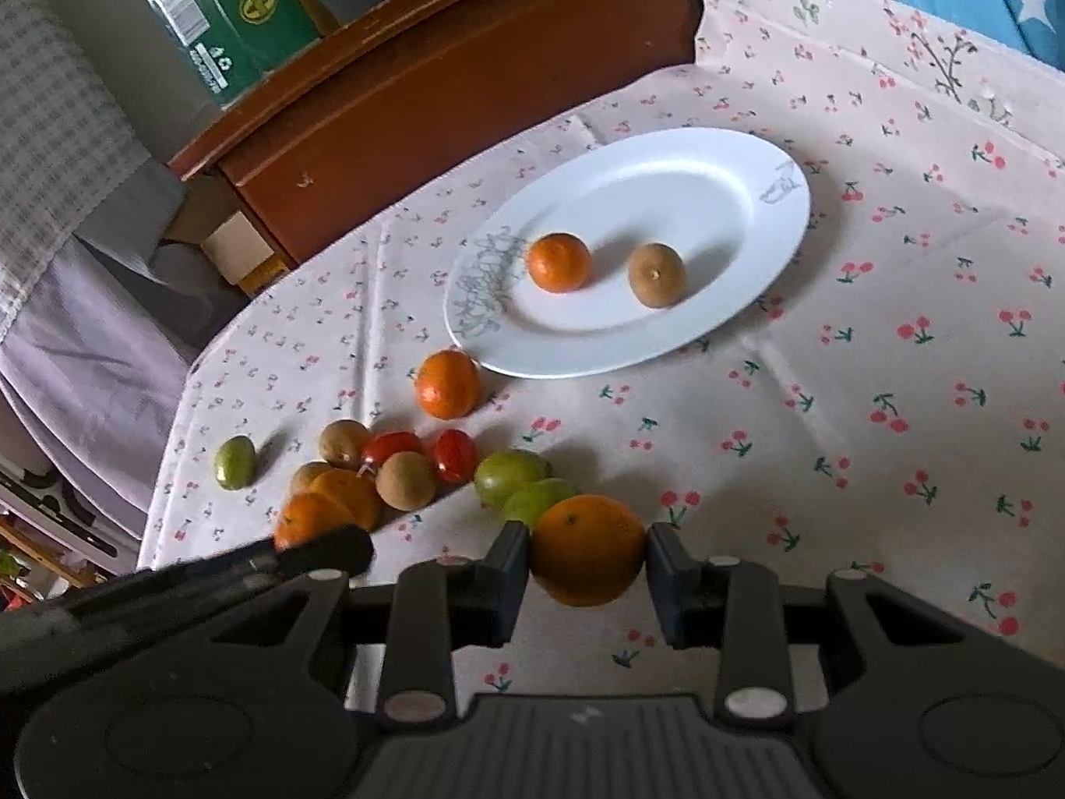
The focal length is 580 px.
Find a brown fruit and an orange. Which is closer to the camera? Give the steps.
Brown fruit: at (654, 267), depth ~ 24.3 cm
Orange: at (585, 559), depth ~ 12.8 cm
Comparison: 12.8 < 24.3
Closer: orange
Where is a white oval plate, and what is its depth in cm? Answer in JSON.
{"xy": [724, 197], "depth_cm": 29.2}
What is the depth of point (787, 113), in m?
0.33
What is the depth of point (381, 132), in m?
0.42
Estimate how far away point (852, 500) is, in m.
0.17
